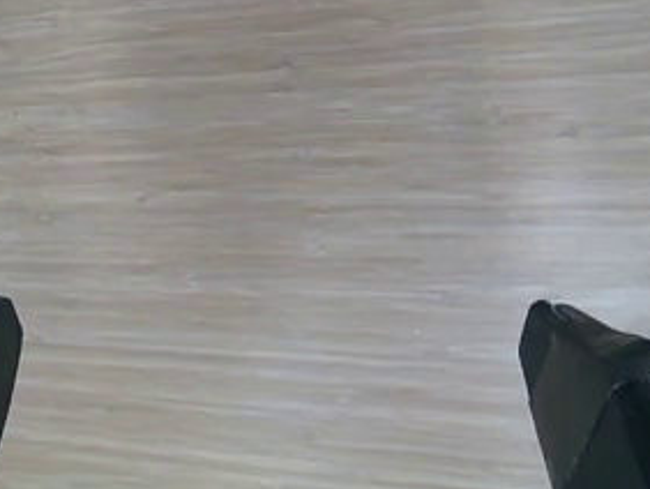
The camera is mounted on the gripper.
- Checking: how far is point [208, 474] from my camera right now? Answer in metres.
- 0.515 m
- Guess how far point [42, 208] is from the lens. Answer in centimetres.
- 52.5 cm
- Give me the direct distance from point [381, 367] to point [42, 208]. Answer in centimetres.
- 22.0 cm
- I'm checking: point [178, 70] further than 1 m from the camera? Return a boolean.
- false
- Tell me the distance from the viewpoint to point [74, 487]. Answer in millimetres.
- 549 mm
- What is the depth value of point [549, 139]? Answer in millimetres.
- 422 mm
